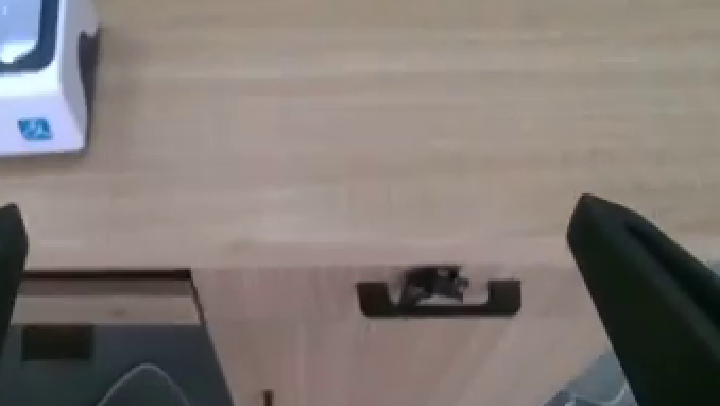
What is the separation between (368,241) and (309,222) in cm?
3.5

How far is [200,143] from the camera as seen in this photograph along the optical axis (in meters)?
0.417

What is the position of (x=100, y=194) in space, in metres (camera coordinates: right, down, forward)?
(-0.153, -0.006, 0.393)

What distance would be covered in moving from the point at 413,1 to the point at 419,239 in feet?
0.589

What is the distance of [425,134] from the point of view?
1.423 feet

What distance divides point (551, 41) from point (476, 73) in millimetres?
56

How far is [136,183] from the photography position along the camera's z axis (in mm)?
399

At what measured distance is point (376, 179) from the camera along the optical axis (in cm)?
41.5

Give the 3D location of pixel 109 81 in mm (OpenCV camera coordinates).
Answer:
(-161, -79, 433)

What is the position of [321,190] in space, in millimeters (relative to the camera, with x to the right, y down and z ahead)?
(-24, -7, 407)

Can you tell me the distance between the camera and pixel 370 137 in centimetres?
43.0

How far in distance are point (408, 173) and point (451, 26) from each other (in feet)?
0.387

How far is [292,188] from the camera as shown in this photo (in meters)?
0.407

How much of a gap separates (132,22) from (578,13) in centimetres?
29.4

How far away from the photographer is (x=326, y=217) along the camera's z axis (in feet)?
1.305

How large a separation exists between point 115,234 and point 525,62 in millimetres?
277

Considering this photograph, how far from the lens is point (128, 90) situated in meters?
0.432

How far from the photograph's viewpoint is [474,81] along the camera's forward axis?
0.457m
